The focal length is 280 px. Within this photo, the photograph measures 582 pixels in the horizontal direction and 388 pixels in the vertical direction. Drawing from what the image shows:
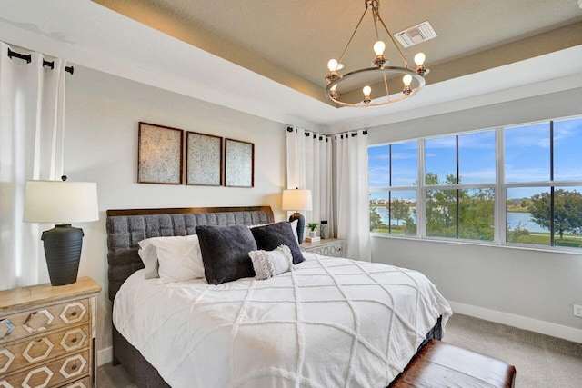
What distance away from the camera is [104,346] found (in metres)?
2.41

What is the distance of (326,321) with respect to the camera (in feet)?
4.55

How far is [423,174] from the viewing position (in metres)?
3.92

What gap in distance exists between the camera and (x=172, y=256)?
221 cm

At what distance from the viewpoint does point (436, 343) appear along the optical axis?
184 centimetres

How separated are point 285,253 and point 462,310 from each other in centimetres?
255

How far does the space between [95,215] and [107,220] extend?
1.46 ft

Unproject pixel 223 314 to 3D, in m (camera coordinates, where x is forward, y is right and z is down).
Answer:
(1.46, -0.35, 0.62)

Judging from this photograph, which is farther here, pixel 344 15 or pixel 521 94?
pixel 521 94

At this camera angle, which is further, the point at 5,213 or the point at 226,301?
the point at 5,213

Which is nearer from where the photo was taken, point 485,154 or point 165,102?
point 165,102

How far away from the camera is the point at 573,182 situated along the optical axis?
2.89 m

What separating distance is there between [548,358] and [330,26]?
3.44 metres

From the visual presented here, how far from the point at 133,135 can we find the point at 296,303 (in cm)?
214

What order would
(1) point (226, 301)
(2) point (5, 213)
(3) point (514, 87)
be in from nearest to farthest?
(1) point (226, 301), (2) point (5, 213), (3) point (514, 87)

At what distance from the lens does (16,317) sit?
163 cm

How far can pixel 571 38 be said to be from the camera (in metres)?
2.32

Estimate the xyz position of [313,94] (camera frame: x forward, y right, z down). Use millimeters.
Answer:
(3457, 272, -1211)

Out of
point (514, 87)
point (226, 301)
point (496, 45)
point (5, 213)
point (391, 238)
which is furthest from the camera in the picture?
point (391, 238)

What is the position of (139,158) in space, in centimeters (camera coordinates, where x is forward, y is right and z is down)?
(263, -141, -33)

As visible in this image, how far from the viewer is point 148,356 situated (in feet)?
5.54

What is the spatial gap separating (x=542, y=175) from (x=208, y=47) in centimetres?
366

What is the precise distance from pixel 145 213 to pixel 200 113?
1.22 m
